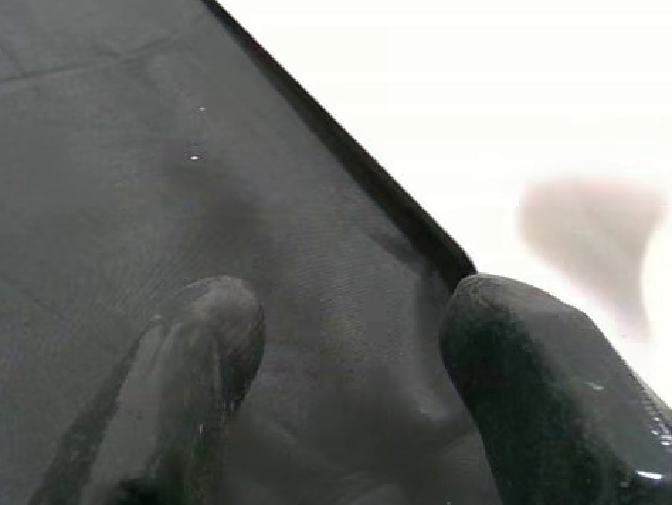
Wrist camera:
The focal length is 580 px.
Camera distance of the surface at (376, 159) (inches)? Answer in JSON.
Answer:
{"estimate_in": 7.3}
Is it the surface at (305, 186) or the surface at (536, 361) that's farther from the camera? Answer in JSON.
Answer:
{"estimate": "surface at (305, 186)"}
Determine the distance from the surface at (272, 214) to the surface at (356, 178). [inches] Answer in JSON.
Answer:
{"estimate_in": 1.4}
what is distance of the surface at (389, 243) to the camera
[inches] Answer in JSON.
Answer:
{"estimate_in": 6.4}
